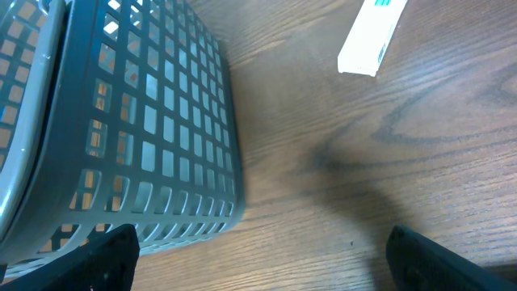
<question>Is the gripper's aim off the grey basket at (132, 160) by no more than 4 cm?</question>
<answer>no</answer>
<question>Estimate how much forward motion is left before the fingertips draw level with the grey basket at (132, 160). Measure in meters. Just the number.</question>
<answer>0.098</answer>
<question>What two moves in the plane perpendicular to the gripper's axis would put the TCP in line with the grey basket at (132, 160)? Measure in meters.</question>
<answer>0.094 left and 0.023 down</answer>
